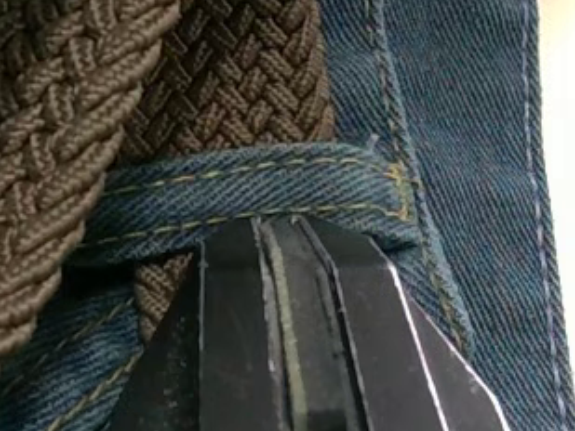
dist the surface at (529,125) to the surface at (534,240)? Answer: 20 mm.
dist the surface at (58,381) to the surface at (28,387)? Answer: 3 mm.
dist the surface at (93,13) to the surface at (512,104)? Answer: 75 mm.
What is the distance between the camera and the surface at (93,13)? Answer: 71 mm.
